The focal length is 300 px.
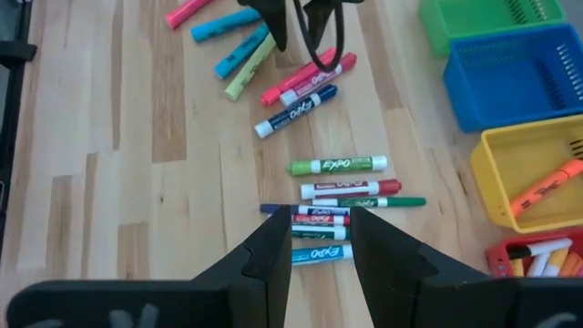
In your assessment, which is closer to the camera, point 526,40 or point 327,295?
point 327,295

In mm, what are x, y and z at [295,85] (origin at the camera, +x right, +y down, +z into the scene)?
(4, -107, 396)

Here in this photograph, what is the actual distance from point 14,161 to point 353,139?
1.477ft

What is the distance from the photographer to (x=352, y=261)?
0.347 metres

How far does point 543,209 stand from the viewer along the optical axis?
35.4cm

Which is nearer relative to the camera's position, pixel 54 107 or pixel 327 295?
pixel 327 295

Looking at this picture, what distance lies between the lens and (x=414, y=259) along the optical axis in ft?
0.217

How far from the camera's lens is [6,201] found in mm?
373

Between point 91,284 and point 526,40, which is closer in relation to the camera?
point 91,284

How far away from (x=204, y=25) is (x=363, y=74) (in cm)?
23.8

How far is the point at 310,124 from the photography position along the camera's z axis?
15.53 inches

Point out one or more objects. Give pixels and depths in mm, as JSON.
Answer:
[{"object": "orange marker", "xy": [545, 187], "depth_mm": 344}]

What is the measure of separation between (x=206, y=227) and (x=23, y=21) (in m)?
0.434

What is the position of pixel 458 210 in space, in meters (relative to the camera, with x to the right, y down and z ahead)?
(0.203, 0.056, 0.360)

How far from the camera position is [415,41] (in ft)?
1.397

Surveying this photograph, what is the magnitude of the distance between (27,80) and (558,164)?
28.65 inches

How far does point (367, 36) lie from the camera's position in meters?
0.430

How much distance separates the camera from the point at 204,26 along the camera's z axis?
42.1 cm
